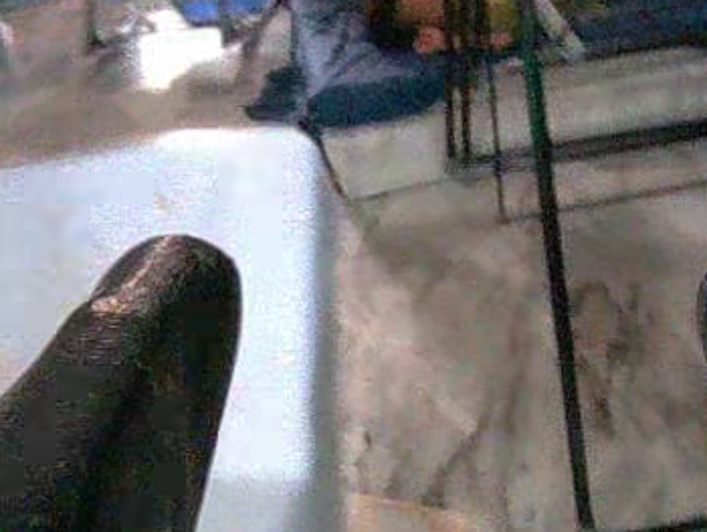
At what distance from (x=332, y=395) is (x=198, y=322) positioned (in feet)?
0.502

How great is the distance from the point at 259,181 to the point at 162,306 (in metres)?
0.219

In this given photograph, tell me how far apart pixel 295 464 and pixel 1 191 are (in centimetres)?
18.8

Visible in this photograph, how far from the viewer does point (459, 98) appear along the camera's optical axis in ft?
4.046

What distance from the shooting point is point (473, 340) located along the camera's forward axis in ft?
3.636

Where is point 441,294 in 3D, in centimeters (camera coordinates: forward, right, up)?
(118.3, 12.9, -4.0)

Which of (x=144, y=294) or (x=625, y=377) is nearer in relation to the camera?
(x=144, y=294)

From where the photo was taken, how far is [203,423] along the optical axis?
0.090 meters

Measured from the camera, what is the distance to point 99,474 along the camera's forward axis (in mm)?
65

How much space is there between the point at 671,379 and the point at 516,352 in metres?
0.199

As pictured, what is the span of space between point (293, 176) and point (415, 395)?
794 millimetres

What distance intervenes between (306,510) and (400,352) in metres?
0.926

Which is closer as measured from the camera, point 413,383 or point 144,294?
point 144,294

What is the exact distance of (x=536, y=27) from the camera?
26.92 inches

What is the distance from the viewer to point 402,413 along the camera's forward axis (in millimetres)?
1042

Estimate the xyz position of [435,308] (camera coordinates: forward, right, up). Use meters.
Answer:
(1.165, 0.118, -0.060)

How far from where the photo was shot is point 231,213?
0.285 metres

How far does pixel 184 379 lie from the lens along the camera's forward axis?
0.272 ft

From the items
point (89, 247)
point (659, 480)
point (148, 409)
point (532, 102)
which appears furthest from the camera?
point (659, 480)

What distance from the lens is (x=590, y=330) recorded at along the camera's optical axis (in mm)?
1076

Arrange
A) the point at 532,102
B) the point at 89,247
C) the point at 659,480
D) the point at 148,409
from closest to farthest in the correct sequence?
the point at 148,409
the point at 89,247
the point at 532,102
the point at 659,480

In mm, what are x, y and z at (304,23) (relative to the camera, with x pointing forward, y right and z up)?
(1478, -88, 439)

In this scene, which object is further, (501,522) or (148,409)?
(501,522)
